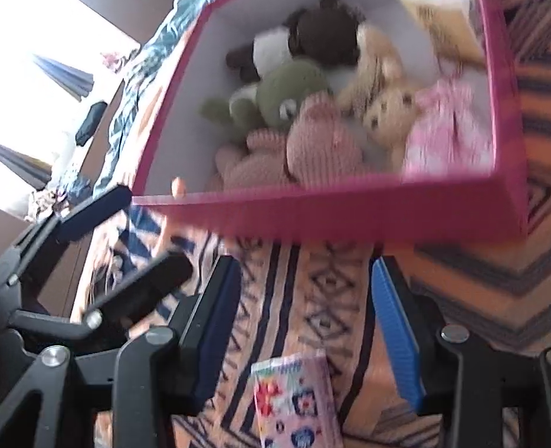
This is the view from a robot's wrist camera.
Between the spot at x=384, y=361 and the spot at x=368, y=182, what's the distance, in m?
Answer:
~0.133 meters.
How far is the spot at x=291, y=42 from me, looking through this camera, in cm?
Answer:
~29.7 centimeters.
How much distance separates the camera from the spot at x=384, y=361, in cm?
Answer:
~21.0 centimeters.
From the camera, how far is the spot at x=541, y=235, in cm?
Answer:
~16.3 centimeters.
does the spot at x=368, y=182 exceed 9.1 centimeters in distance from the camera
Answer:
Yes.
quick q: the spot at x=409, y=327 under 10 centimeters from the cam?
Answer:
Yes.
